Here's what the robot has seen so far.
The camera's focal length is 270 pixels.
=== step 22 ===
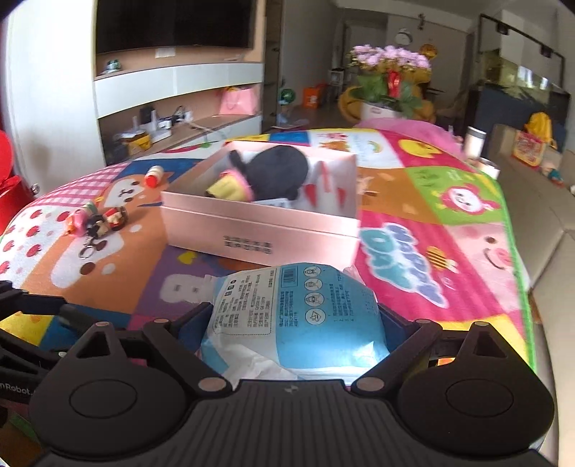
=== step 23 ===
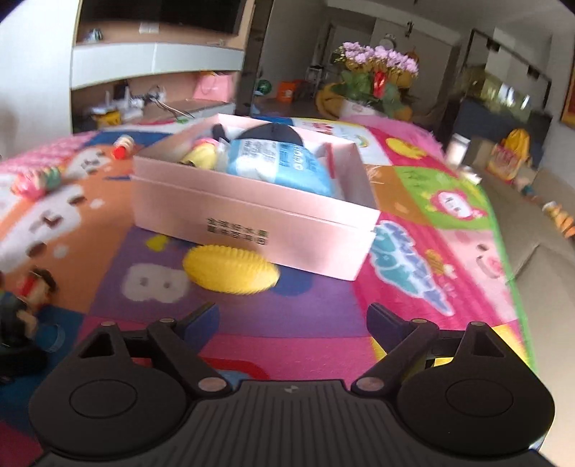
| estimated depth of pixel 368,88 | 1097 millimetres |
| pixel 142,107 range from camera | 1474 millimetres |
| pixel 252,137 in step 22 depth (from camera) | 609 millimetres |
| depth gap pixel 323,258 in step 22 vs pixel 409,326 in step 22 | 154 millimetres |
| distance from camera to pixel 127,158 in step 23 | 325 millimetres |
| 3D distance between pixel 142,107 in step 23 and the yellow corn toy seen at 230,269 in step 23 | 1887 millimetres |
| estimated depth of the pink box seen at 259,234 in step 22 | 244 millimetres |
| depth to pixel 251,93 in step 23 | 2480 millimetres |
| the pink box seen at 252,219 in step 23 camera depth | 195 millimetres |
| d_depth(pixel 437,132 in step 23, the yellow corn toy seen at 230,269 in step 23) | 2014 millimetres |
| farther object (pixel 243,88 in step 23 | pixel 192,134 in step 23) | pixel 243,88 in step 23 |
